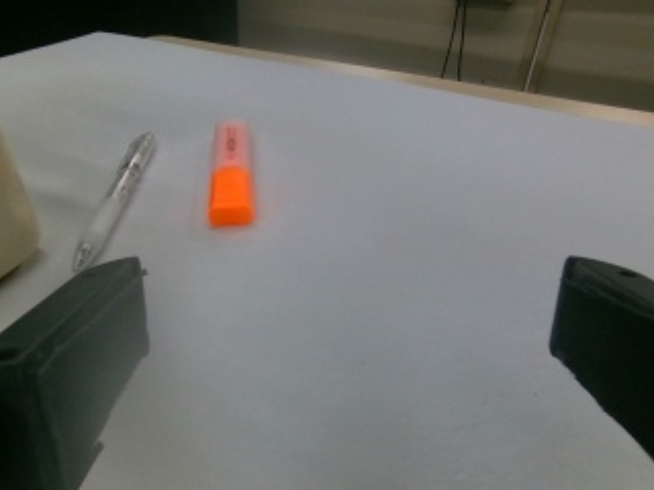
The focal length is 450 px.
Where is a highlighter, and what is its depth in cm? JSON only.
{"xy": [231, 192], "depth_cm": 24.1}
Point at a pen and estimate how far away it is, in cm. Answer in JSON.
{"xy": [142, 148], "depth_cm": 29.8}
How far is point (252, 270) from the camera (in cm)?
21.1
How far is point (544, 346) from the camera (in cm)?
17.4
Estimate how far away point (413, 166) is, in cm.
29.3
